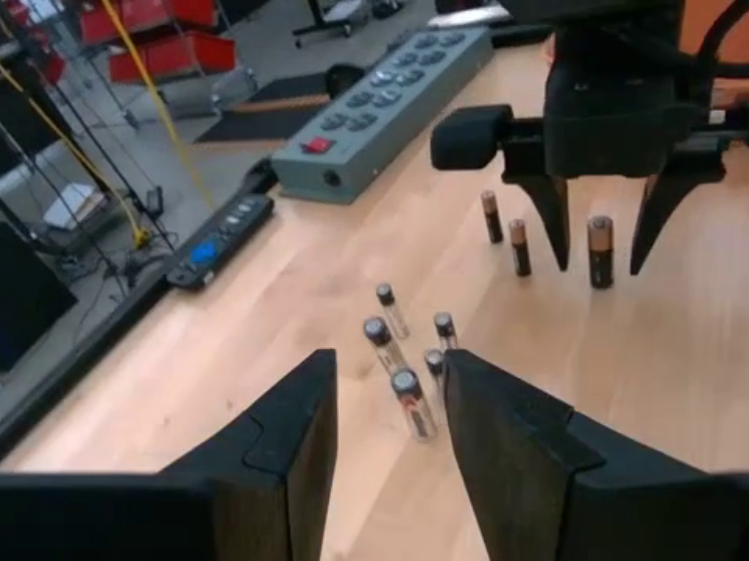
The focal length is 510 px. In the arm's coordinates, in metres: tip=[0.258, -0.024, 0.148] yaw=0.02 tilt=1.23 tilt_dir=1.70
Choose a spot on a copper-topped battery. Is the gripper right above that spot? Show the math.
Copper-topped battery: pixel (492, 220)
Going straight down, the gripper lands: below the image
Error right in the image ≈ 0.061 m
Error up in the image ≈ 0.256 m
Image right, in the arm's axes = (cos(yaw), sin(yaw)) = (cos(0.02), sin(0.02)) = (1.000, 0.020)
Image up, in the arm's axes = (-sin(yaw), cos(yaw)) = (-0.020, 1.000)
Move = error right × image right + error up × image up = 0.061 × (1.000, 0.020) + 0.256 × (-0.020, 1.000) = (0.056, 0.257) m
Goal = tip + move = (0.258, -0.024) + (0.056, 0.257) = (0.314, 0.233) m
Length of the move = √(0.056² + 0.257²) = 0.263 m
Lined up (within 0.02 m)? 0.263 ≥ 0.02, so no
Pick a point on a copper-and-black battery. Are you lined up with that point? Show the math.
Copper-and-black battery: pixel (599, 223)
Going straight down, the gripper lands: below the image
Error right in the image ≈ 0.113 m
Error up in the image ≈ 0.184 m
Image right, in the arm's axes = (cos(yaw), sin(yaw)) = (cos(0.02), sin(0.02)) = (1.000, 0.020)
Image up, in the arm's axes = (-sin(yaw), cos(yaw)) = (-0.020, 1.000)
Move = error right × image right + error up × image up = 0.113 × (1.000, 0.020) + 0.184 × (-0.020, 1.000) = (0.109, 0.186) m
Goal = tip + move = (0.258, -0.024) + (0.109, 0.186) = (0.367, 0.162) m
Length of the move = √(0.109² + 0.186²) = 0.216 m
Lined up (within 0.02 m)? 0.216 ≥ 0.02, so no
